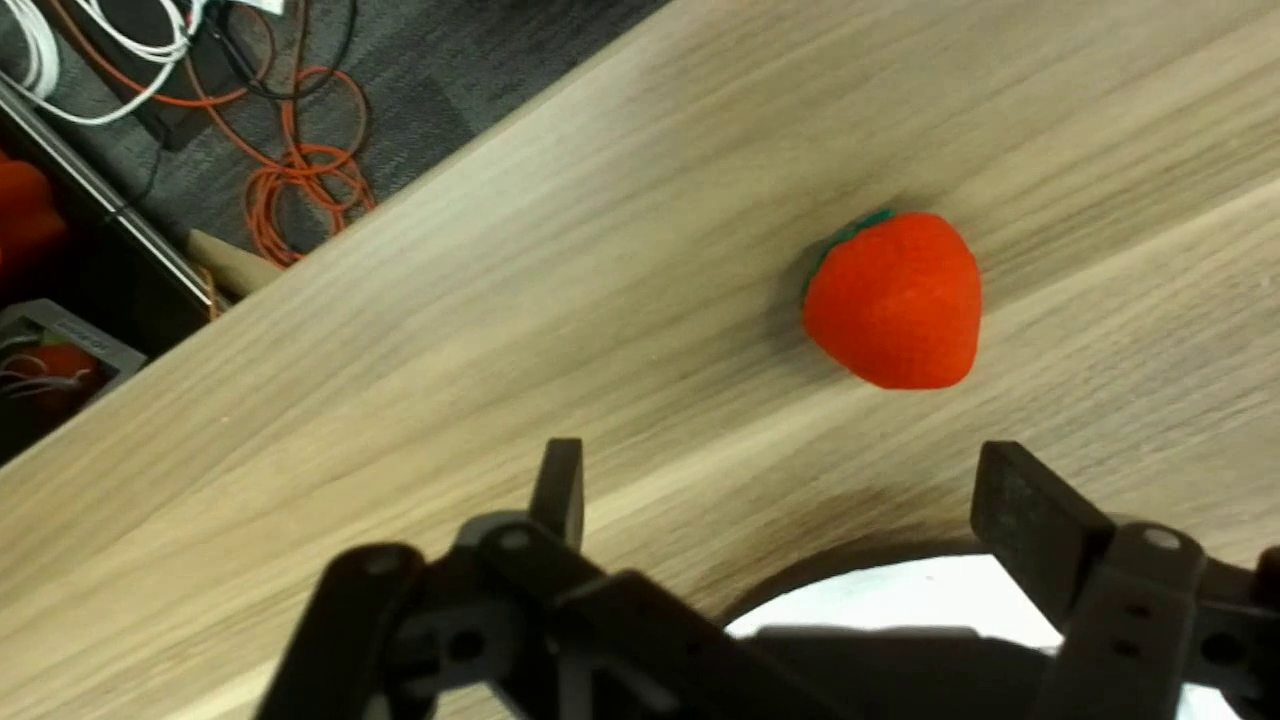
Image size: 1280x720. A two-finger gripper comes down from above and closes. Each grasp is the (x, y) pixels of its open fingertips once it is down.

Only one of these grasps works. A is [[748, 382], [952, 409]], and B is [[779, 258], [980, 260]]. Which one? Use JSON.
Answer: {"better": "B", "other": "slips"}

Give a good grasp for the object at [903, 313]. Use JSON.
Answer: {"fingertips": [[780, 351], [984, 205]]}

